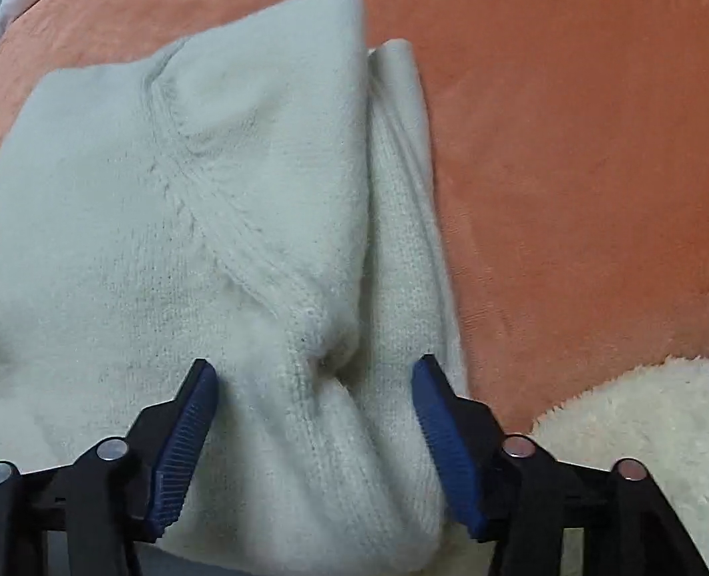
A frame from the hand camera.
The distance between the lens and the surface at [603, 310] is 15.4 centimetres.
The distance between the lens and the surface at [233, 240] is 12.9 centimetres.
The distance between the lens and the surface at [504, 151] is 18.5 centimetres.
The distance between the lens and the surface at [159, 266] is 13.2 centimetres.
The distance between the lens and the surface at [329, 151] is 13.4 centimetres.
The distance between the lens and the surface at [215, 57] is 17.0 centimetres.
